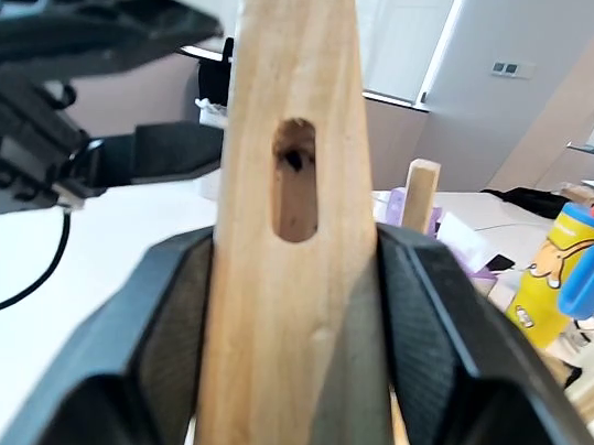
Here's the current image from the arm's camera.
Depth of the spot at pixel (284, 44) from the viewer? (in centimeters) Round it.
10 centimeters

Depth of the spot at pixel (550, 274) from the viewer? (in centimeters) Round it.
47 centimeters

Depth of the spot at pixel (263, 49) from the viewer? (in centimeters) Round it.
10 centimeters

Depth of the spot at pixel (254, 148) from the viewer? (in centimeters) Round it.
9 centimeters

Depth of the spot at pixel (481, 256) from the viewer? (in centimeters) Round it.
53 centimeters

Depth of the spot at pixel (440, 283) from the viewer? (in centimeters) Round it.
6 centimeters

